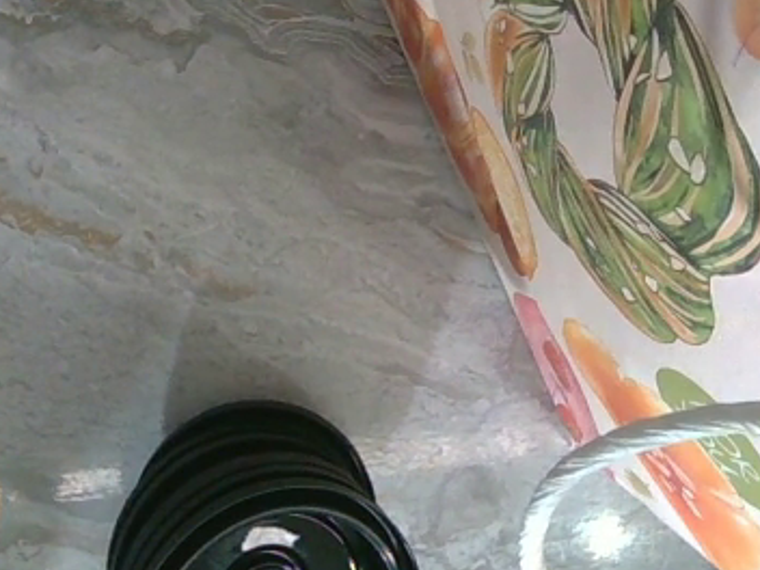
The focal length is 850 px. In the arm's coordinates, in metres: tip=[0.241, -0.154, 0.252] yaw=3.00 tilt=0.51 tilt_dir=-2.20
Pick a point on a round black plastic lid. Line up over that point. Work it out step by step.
Round black plastic lid: pixel (260, 566)
Spot straight below the gripper: (238, 252)
Error right in the image: about 0.002 m
Error up in the image: about -0.089 m
Image right, in the arm's axes = (cos(yaw), sin(yaw)) = (cos(3.00), sin(3.00)) = (-0.990, 0.141)
Image up, in the arm's axes = (-sin(yaw), cos(yaw)) = (-0.141, -0.990)
Move = error right * image right + error up * image up = 0.002 * (-0.990, 0.141) + (-0.089) * (-0.141, -0.990) = (0.011, 0.088) m
New position = tip + move = (0.241, -0.154) + (0.011, 0.088) = (0.252, -0.066) m
Length of the move = sqrt(0.011^2 + 0.088^2) = 0.089 m
Lined up before moving (within 0.02 m)? 0.089 >= 0.02, so no
